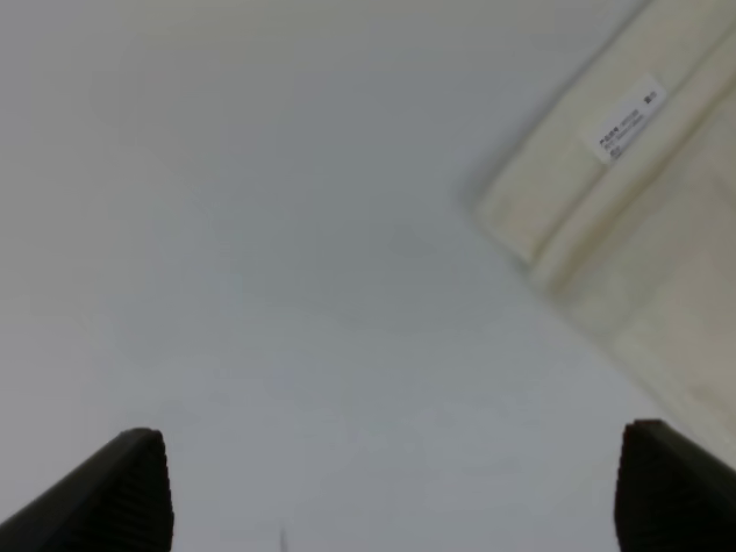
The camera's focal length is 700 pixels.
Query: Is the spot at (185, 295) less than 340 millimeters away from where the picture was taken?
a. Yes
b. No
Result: a. Yes
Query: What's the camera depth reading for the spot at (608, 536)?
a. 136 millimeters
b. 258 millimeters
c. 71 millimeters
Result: b. 258 millimeters
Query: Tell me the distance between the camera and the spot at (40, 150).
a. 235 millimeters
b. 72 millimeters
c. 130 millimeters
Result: a. 235 millimeters
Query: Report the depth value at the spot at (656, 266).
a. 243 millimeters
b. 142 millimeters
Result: a. 243 millimeters
